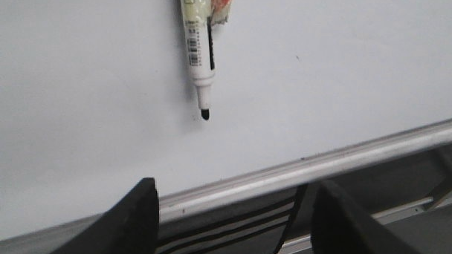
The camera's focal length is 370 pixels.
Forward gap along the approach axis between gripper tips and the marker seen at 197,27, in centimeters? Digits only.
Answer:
9.3
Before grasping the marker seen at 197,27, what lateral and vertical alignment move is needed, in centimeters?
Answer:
1.9 left, then 4.1 up
